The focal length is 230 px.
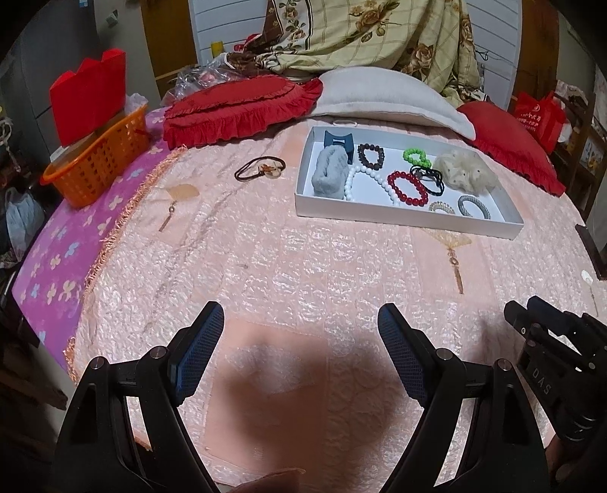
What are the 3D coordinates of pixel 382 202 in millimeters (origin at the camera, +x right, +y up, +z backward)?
(107, 60, -290)

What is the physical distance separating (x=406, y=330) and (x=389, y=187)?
0.847ft

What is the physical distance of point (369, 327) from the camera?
193mm

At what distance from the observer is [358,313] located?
0.202 metres

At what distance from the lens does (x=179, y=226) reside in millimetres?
284

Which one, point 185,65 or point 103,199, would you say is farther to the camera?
point 185,65

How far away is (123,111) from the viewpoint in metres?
0.363

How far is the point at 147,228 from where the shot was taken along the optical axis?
0.287 metres

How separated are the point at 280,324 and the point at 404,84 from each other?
0.558 meters

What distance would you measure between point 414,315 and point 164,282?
0.263 m

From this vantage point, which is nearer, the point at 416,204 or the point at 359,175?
the point at 416,204

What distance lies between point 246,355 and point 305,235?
14.2 centimetres

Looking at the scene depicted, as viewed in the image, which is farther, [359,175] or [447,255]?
[359,175]

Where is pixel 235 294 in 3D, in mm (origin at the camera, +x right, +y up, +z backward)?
(-63, -45, -220)

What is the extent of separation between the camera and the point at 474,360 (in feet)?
0.518

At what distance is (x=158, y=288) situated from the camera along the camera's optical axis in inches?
8.82

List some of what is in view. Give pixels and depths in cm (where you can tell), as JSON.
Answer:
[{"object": "cream pillow", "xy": [387, 99], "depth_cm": 40.5}, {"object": "orange basket", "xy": [94, 164]}, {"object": "floral blanket", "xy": [379, 38]}]

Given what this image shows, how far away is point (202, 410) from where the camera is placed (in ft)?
0.486
